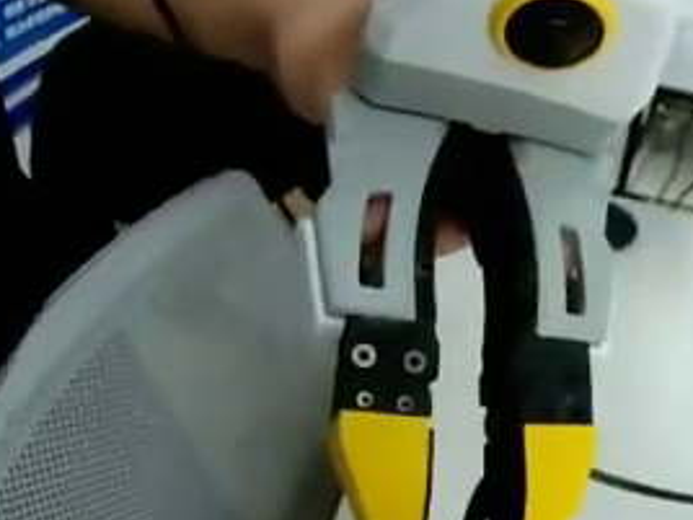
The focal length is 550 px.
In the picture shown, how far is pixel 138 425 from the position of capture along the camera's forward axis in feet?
0.88

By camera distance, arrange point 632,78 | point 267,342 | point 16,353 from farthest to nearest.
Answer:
point 267,342, point 16,353, point 632,78

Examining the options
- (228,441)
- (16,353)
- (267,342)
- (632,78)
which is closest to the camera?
(632,78)

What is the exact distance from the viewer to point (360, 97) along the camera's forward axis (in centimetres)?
14.6

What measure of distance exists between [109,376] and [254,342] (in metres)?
0.10

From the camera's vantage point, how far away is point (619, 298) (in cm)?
41.4

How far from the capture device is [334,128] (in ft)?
0.47

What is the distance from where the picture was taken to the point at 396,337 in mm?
125

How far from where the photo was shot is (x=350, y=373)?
12.1 centimetres

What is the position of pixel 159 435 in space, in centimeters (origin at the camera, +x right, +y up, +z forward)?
(-10.4, -8.9, 27.3)

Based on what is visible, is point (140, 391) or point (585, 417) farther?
point (140, 391)

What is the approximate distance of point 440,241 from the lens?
176 mm

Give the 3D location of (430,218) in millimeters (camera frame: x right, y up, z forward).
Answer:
(22, 11, 143)

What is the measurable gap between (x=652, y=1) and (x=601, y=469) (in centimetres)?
29.1

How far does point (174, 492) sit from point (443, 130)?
0.772ft

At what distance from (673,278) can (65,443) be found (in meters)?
0.48

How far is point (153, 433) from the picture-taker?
27.2 centimetres

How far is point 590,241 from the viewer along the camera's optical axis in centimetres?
14.0

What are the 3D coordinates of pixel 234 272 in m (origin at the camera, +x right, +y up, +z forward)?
(-0.067, -0.006, 0.320)

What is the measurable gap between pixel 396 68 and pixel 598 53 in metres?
0.05

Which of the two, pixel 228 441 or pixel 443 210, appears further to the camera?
pixel 228 441

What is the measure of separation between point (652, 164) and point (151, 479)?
7.429 feet

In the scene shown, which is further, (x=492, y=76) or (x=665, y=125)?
(x=665, y=125)
